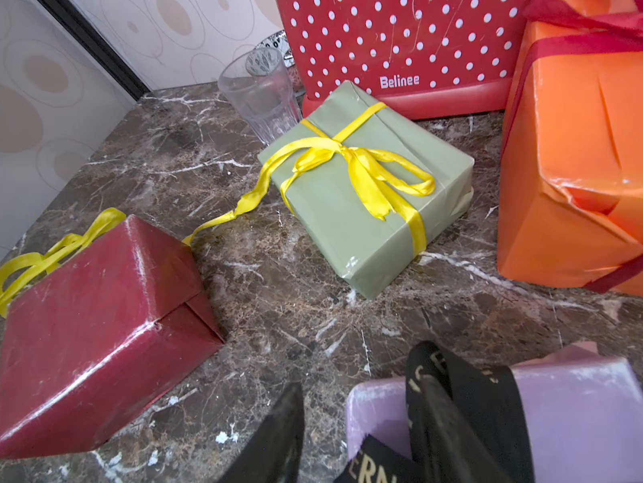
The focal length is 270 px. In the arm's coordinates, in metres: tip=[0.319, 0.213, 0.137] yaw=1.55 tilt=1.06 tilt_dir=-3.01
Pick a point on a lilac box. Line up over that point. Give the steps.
Lilac box: pixel (582, 409)
Spot straight below the gripper: (385, 403)
Error right in the image ≈ 0.083 m
Error up in the image ≈ -0.002 m
Image right, in the arm's axes = (cos(yaw), sin(yaw)) = (cos(1.55), sin(1.55)) = (0.021, 1.000)
Image up, in the arm's axes = (-sin(yaw), cos(yaw)) = (-1.000, 0.021)
Move = error right × image right + error up × image up = 0.083 × (0.021, 1.000) + (-0.002) × (-1.000, 0.021) = (0.004, 0.083) m
Goal = tip + move = (0.319, 0.213) + (0.004, 0.083) = (0.323, 0.296) m
Distance to move = √(0.004² + 0.083²) = 0.083 m
Lined up before the move (within 0.02 m)? 0.083 ≥ 0.02, so no
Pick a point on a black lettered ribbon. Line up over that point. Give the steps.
Black lettered ribbon: pixel (490, 401)
Spot straight below the gripper: (385, 403)
Error right in the image ≈ 0.047 m
Error up in the image ≈ 0.000 m
Image right, in the arm's axes = (cos(yaw), sin(yaw)) = (cos(1.55), sin(1.55)) = (0.021, 1.000)
Image up, in the arm's axes = (-sin(yaw), cos(yaw)) = (-1.000, 0.021)
Move = error right × image right + error up × image up = 0.047 × (0.021, 1.000) + 0.000 × (-1.000, 0.021) = (0.001, 0.047) m
Goal = tip + move = (0.319, 0.213) + (0.001, 0.047) = (0.320, 0.260) m
Distance to move = √(0.001² + 0.047²) = 0.047 m
Lined up before the move (within 0.02 m)? 0.047 ≥ 0.02, so no
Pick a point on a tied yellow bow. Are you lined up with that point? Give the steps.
Tied yellow bow: pixel (361, 167)
Spot straight below the gripper: (385, 403)
Error right in the image ≈ -0.014 m
Error up in the image ≈ 0.155 m
Image right, in the arm's axes = (cos(yaw), sin(yaw)) = (cos(1.55), sin(1.55)) = (0.021, 1.000)
Image up, in the arm's axes = (-sin(yaw), cos(yaw)) = (-1.000, 0.021)
Move = error right × image right + error up × image up = -0.014 × (0.021, 1.000) + 0.155 × (-1.000, 0.021) = (-0.155, -0.011) m
Goal = tip + move = (0.319, 0.213) + (-0.155, -0.011) = (0.164, 0.202) m
Distance to move = √((-0.155)² + (-0.011)²) = 0.155 m
Lined up (within 0.02 m)? 0.155 ≥ 0.02, so no
